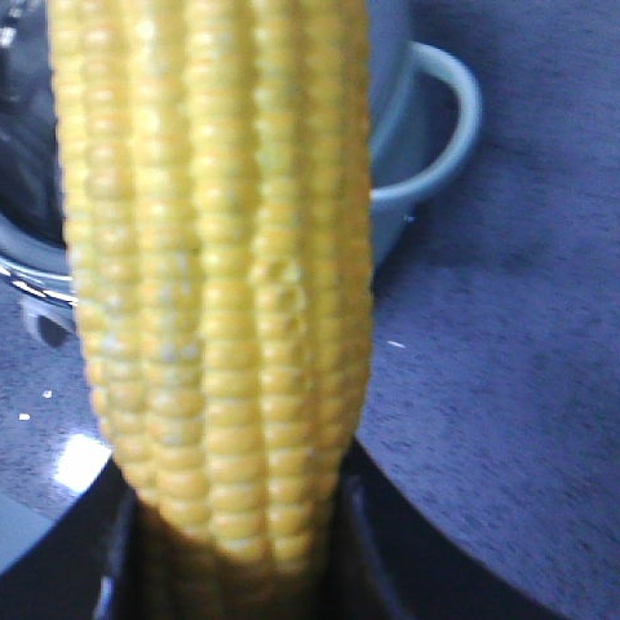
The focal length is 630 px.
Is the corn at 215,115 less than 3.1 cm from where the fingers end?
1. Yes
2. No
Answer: 2.
